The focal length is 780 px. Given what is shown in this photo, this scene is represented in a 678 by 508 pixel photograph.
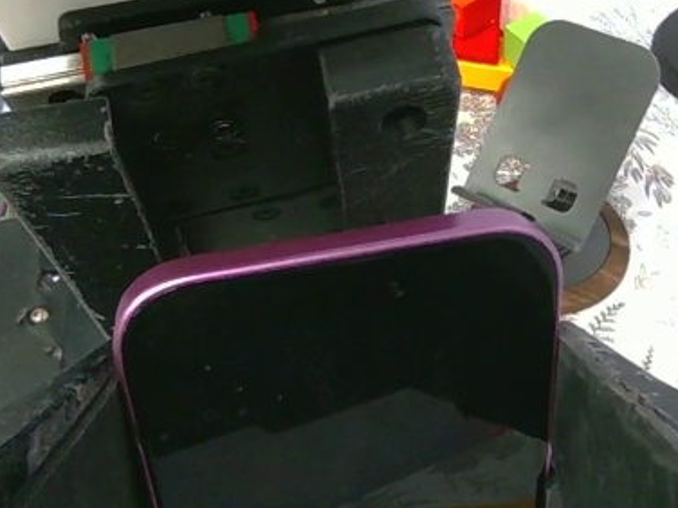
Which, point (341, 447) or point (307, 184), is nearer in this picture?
point (341, 447)

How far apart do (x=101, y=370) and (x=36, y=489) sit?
0.030m

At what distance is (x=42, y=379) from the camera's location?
419mm

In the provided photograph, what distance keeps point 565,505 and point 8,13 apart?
0.124 m

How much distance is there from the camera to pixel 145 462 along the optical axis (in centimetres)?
12.4

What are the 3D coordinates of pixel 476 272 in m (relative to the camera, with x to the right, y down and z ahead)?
(0.021, 0.003, 0.121)

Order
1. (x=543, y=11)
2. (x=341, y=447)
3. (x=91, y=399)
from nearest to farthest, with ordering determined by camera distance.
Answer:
(x=91, y=399)
(x=341, y=447)
(x=543, y=11)

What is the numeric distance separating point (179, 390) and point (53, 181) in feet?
0.128

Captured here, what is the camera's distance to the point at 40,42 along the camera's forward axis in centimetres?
13.7

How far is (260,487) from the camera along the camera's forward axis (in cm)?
12.8

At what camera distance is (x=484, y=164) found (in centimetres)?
39.3

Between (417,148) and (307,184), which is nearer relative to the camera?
(417,148)

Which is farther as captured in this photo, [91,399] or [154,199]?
[154,199]

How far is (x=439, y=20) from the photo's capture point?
130 millimetres

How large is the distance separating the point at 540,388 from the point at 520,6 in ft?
1.643

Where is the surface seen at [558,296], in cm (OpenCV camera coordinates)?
(3.6, 0.7, 12.6)

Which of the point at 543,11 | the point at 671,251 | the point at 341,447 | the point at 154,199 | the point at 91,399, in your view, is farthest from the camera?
the point at 543,11

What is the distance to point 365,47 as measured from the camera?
5.05 inches

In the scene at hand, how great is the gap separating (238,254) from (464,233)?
0.034m

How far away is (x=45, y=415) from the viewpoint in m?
0.097

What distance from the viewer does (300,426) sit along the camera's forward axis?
0.410 feet

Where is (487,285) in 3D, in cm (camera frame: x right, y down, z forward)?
(2.3, 0.5, 12.2)
